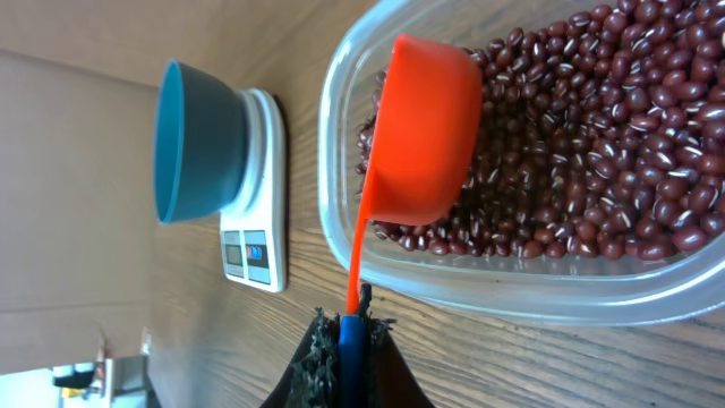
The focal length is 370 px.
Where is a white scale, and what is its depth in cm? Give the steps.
Pixel: (253, 217)
Endpoints: (253, 90), (253, 286)
Span in pixels = 286 − 90 = 196 px
Actual span ≈ 21.1 cm
Distance = focal length × actual span / span in pixels = 370 × 21.1 / 196 = 39.8 cm
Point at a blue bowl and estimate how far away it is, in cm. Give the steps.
Pixel: (199, 156)
Endpoints: (197, 217), (203, 73)
Span in pixels = √((203 − 197)² + (217 − 73)²) = 144 px
Actual span ≈ 13.7 cm
Distance = focal length × actual span / span in pixels = 370 × 13.7 / 144 = 35.2 cm
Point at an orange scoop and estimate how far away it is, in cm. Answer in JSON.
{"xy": [428, 113], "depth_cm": 9.9}
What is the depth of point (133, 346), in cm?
104.9
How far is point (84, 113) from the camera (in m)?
0.946
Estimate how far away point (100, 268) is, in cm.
100.8
